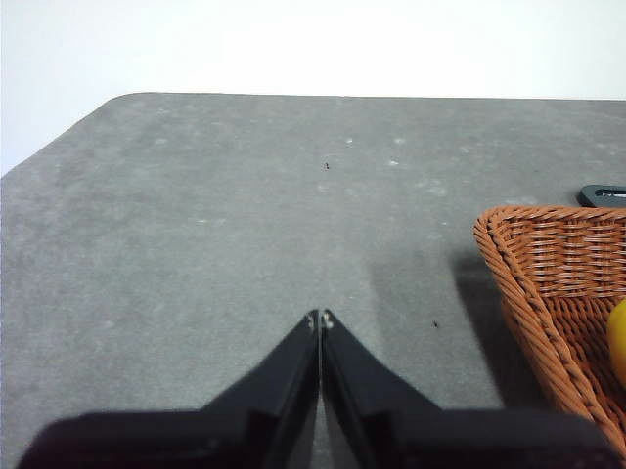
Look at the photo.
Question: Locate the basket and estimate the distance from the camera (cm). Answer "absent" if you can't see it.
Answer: 549,263, 30.5cm

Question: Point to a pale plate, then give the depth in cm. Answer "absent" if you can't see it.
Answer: absent

